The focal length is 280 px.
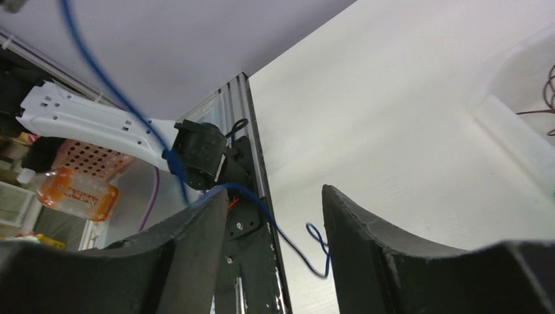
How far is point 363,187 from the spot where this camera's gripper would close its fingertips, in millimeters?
251

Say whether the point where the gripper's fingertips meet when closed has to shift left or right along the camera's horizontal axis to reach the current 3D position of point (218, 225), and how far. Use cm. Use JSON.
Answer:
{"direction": "left", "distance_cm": 2.4}

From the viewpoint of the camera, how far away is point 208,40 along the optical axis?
0.623m

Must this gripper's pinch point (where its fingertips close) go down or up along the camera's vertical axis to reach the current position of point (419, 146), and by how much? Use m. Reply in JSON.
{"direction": "up", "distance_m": 0.031}

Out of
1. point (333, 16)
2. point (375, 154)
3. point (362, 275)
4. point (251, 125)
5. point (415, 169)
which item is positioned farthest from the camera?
point (333, 16)

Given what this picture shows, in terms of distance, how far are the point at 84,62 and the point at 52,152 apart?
9.54 inches

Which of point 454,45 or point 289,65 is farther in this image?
point 289,65

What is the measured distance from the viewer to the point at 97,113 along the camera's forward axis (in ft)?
1.249

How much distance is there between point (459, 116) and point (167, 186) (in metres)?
0.569

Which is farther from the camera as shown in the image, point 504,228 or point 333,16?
point 333,16

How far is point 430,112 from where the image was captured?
366mm

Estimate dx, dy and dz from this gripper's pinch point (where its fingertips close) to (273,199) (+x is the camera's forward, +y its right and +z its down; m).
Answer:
(0.299, -0.002, 0.050)

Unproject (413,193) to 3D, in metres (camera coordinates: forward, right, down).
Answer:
(0.331, 0.162, 0.042)

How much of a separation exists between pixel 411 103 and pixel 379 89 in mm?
59

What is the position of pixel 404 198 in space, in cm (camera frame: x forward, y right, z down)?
(33.5, 15.3, 4.8)

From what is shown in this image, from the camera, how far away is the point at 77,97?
381mm

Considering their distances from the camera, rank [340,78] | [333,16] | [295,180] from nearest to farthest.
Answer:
[295,180], [340,78], [333,16]

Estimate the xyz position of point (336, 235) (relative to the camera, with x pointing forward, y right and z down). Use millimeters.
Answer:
(114, 25, 32)

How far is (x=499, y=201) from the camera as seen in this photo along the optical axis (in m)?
0.281

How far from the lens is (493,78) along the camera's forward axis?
0.281m

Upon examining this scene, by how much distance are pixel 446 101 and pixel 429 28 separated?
0.475ft

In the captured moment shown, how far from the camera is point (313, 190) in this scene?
0.415 metres

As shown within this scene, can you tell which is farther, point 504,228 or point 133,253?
point 504,228

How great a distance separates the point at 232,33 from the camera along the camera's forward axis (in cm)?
61.9

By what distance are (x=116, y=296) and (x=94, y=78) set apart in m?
0.732

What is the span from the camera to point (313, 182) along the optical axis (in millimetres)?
421

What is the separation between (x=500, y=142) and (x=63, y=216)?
3.765m
